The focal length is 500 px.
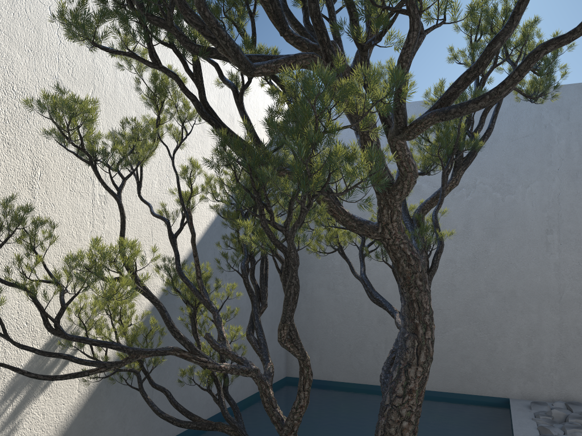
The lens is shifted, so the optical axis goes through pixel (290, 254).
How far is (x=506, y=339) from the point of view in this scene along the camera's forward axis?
4.48 metres

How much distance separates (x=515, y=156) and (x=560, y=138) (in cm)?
38

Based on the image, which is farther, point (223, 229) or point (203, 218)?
point (223, 229)

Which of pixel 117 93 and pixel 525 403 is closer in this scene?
pixel 117 93

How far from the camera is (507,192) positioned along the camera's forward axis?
14.8 feet

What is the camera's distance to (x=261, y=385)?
2.11 metres

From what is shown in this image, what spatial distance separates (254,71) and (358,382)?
13.2ft

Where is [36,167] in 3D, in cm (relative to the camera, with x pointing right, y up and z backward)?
(-121, 41, -239)

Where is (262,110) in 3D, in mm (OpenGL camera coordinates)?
(-265, 1352, -4734)

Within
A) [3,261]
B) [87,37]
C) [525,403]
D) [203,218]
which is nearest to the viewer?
[87,37]

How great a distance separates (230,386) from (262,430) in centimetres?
56

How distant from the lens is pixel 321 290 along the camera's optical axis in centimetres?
514

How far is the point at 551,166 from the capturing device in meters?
4.38

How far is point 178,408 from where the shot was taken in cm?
245

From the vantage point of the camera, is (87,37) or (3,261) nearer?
(87,37)

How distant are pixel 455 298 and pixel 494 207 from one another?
0.90 m

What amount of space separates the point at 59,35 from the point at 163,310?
1.60 m

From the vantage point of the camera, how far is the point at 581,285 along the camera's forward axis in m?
4.28

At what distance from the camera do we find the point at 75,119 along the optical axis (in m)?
1.58

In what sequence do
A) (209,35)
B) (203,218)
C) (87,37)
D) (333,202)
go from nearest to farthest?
(209,35) < (87,37) < (333,202) < (203,218)

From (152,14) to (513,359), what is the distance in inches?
163

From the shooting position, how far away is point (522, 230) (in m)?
4.46

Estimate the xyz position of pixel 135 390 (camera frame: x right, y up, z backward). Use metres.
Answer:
(-0.94, -0.83, -3.05)
